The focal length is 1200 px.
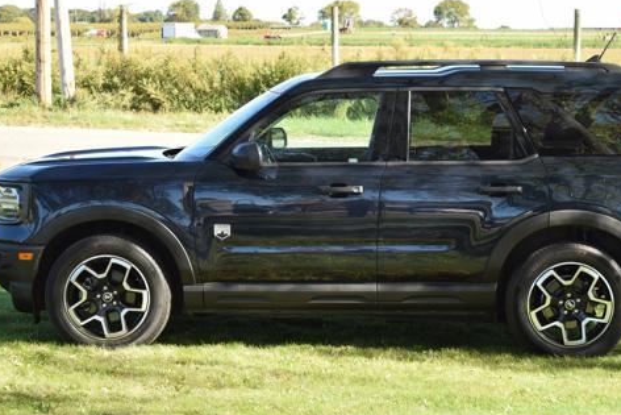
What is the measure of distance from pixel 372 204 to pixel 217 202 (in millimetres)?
954

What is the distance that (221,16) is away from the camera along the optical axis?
2379 inches

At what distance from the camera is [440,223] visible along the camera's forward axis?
287 inches

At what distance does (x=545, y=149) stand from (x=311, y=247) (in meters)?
1.57

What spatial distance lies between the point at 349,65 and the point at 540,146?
4.45ft

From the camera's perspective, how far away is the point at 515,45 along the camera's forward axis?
4796 centimetres

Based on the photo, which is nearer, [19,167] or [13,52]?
[19,167]

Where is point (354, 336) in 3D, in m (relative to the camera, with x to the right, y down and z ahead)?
(0.29, 0.86, 8.00)

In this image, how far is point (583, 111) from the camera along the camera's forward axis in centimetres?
739

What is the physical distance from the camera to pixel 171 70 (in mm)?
27572

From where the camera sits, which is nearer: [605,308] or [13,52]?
[605,308]

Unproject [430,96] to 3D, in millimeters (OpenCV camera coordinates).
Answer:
(748, -687, 7441)

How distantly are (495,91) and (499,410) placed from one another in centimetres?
222

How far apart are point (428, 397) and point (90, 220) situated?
246cm

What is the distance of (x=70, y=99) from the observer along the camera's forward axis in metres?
27.0

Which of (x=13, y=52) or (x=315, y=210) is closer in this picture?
(x=315, y=210)

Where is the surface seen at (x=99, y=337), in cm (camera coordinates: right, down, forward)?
(-131, 81, 747)

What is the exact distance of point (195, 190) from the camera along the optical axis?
292 inches

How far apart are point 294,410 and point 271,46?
88.3 ft

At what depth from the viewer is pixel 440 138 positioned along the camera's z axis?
7.44 metres

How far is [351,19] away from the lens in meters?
30.2
